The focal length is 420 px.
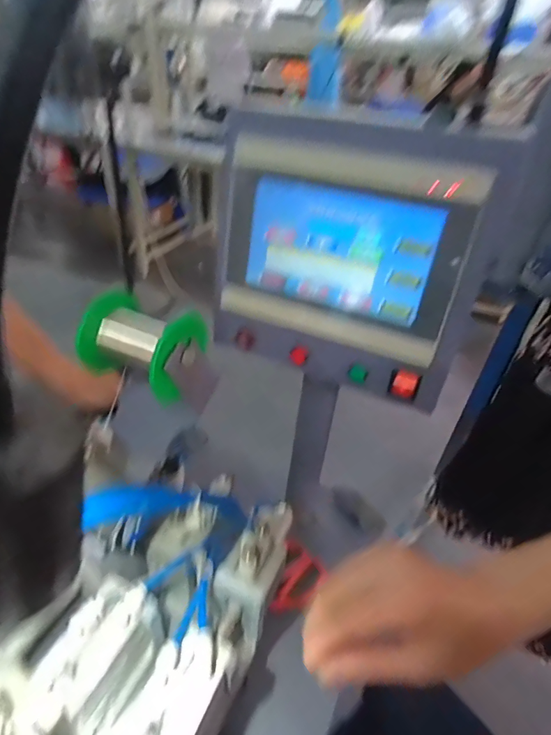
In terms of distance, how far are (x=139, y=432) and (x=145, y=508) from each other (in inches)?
2.77

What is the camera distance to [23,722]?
10.04 inches

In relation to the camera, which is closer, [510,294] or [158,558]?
[158,558]

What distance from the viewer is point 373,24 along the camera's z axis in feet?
5.862

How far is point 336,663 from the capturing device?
243 mm

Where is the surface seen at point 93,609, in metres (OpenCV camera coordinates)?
(-0.129, 0.171, 0.298)

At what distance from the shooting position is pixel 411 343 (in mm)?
342

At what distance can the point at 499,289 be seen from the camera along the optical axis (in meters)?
0.718

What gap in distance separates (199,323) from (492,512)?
2.946ft

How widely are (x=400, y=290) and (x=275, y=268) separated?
0.360 feet

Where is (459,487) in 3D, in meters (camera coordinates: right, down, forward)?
(0.432, 0.282, 0.988)

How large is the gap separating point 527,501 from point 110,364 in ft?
2.994

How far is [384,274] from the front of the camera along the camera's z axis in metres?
0.331

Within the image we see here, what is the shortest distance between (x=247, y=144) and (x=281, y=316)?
5.69 inches

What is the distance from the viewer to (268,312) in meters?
0.393

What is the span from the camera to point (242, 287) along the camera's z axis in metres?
0.393

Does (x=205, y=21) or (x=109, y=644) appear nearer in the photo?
(x=109, y=644)

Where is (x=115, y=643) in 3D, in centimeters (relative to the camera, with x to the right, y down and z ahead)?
(-11.5, 19.9, 30.4)

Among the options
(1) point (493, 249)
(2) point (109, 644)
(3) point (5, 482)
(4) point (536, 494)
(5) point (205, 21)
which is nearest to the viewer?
(3) point (5, 482)

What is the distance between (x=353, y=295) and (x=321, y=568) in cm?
35.1

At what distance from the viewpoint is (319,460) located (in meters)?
0.520

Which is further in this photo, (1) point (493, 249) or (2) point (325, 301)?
(1) point (493, 249)

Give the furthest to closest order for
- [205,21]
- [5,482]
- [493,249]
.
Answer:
1. [205,21]
2. [493,249]
3. [5,482]
